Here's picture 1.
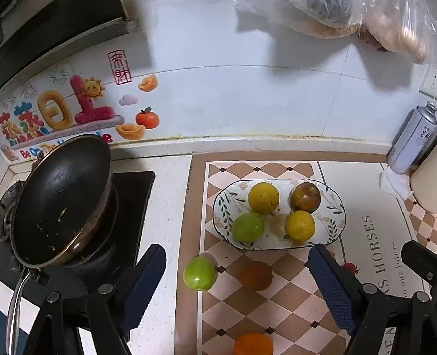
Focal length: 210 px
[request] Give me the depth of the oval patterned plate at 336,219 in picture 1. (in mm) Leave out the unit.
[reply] 380
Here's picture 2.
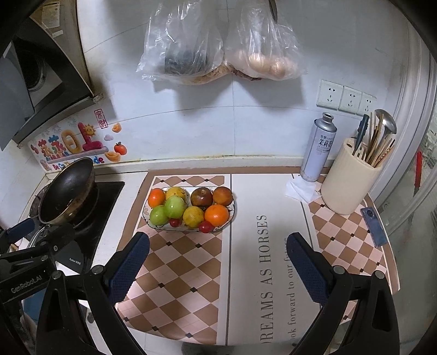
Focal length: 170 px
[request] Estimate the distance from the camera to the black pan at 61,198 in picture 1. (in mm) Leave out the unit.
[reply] 404
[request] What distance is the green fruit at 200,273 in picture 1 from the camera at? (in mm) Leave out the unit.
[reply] 310
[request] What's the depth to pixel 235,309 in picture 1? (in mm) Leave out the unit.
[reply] 307
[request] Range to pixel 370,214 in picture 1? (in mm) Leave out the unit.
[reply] 392
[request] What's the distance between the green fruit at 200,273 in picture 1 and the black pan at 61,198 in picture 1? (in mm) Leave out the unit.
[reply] 389
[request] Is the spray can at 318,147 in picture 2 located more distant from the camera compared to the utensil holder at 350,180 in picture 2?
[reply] yes
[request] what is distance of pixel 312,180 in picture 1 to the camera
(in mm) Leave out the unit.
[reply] 434
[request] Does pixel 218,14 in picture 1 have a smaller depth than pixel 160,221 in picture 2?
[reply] yes
